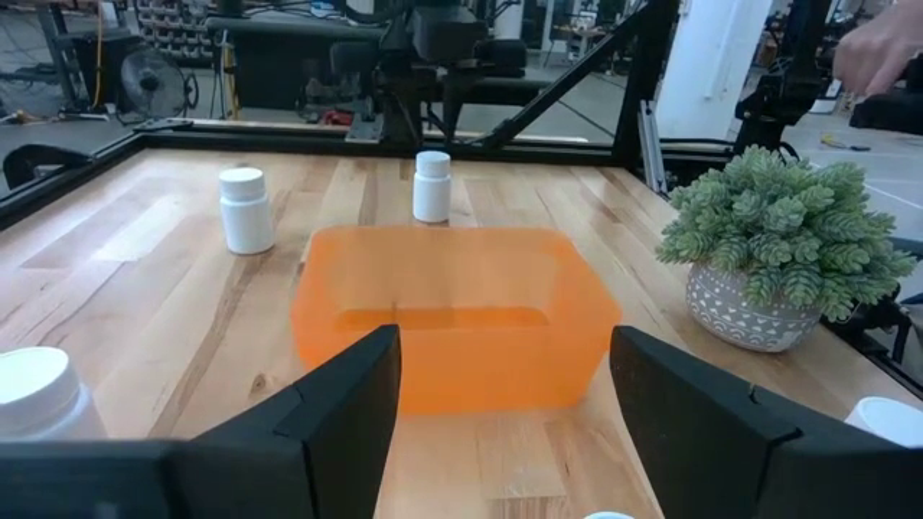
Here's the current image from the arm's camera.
gripper has to go right for the bottle at (43, 397)? True or false?
False
After going 10 centimeters forward, am I still short of the bottle at (43, 397)? True or false?
False
The bottle at (43, 397) relative to the end effector axis, up/down, as seen from the wrist camera, in centimeters? Answer in a sentence.
Offset is 6.3 centimeters down.
